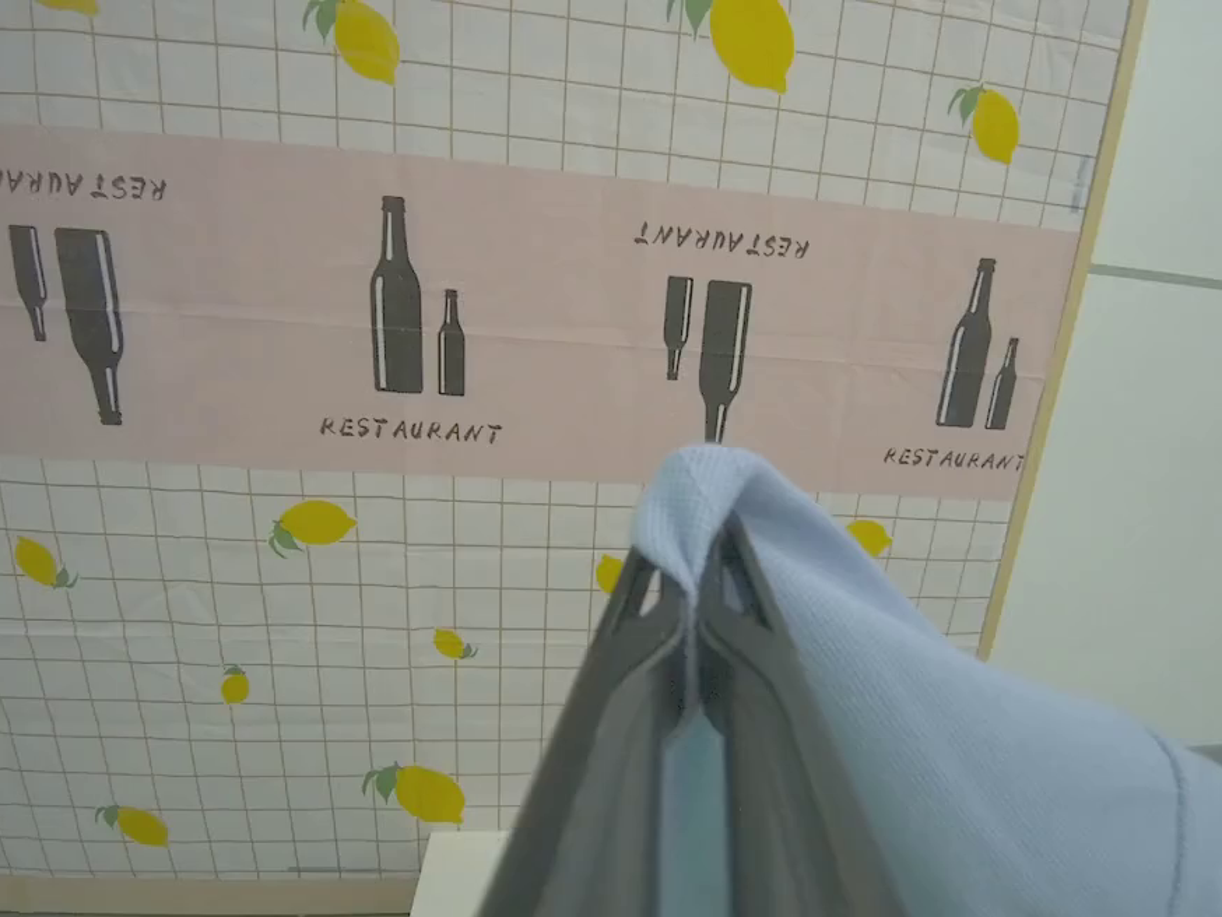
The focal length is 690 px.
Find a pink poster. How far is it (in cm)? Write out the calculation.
Location: (97, 295)
Opposite edges: (409, 472), (424, 158)
Apparent size = √((424 - 409)² + (472 - 158)²) = 314 px
Physical size ≈ 28.0 cm
Distance from the camera = focal length · physical size / apparent size = 690 · 28.0 / 314 = 61.5 cm
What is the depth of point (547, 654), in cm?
74.6
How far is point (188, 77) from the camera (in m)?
0.54
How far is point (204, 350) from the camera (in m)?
0.61
